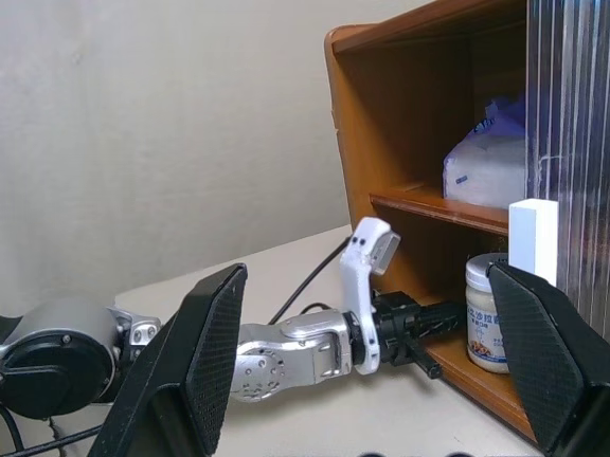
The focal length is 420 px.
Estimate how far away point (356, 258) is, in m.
0.346
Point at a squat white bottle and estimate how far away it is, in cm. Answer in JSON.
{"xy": [485, 343], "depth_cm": 33.6}
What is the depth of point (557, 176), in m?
0.224
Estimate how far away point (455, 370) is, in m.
0.354
